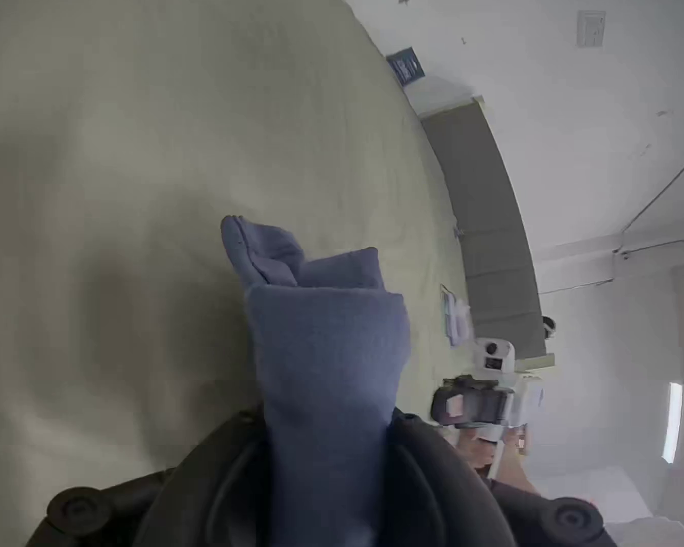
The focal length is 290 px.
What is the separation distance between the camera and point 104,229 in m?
0.094

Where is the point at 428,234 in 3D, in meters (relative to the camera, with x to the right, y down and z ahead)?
(0.217, -0.099, 0.702)

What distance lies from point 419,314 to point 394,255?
0.468 ft

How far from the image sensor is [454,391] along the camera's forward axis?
25.9 cm

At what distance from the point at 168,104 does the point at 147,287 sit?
105 mm

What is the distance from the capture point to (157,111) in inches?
4.76

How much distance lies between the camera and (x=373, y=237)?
369 millimetres

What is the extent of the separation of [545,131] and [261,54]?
6.210 ft

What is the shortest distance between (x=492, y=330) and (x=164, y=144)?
107.6cm

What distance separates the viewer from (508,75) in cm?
101.3

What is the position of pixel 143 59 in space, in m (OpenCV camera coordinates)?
(-0.111, -0.124, 0.109)

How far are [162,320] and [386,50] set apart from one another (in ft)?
4.108

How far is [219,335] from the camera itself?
0.141 metres

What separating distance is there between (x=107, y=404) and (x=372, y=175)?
41.1 cm

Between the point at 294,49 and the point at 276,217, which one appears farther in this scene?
the point at 294,49

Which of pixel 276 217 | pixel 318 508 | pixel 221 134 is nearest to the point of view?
pixel 318 508

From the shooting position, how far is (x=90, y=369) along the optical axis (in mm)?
79

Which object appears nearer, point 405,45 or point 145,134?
point 145,134

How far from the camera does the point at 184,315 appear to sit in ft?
0.408

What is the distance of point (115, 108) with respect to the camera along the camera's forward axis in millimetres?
98

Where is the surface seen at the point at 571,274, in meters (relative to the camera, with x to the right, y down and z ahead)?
(3.371, -0.022, 3.412)

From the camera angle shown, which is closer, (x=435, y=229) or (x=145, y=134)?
(x=145, y=134)

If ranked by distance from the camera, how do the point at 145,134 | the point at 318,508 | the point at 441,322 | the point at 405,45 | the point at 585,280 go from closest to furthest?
the point at 318,508 < the point at 145,134 < the point at 441,322 < the point at 405,45 < the point at 585,280
